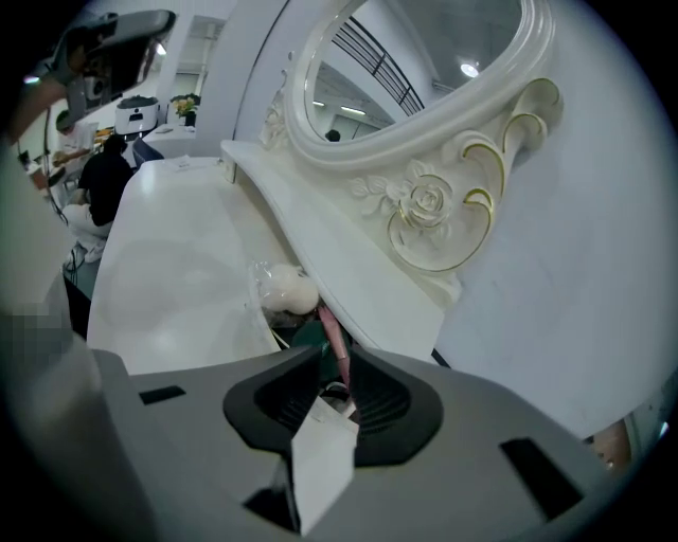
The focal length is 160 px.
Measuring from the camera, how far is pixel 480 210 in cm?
13.9

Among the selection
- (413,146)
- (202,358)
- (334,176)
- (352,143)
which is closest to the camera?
(202,358)

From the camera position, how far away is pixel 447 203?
15.8 cm

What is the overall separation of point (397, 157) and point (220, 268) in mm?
297

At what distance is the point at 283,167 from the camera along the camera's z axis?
1.158 feet

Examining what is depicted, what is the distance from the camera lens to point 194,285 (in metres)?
0.172

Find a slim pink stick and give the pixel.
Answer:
(334,338)

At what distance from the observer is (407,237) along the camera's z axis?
0.207 m

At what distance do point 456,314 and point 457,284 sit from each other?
0.054 meters

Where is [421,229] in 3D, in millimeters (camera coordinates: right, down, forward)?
(102, -48, 187)

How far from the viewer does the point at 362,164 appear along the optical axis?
0.217 meters

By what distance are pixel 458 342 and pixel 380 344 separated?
0.180 metres

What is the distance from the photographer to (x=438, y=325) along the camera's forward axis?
17.7 centimetres

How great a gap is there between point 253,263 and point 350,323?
192mm

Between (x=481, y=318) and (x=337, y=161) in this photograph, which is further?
(x=337, y=161)

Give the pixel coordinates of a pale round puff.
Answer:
(284,289)

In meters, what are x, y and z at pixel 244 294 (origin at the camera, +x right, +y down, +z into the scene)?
(-0.132, 0.038, 0.199)

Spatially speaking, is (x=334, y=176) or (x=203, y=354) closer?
(x=203, y=354)

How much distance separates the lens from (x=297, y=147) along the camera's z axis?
0.993 ft

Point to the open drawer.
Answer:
(266,319)
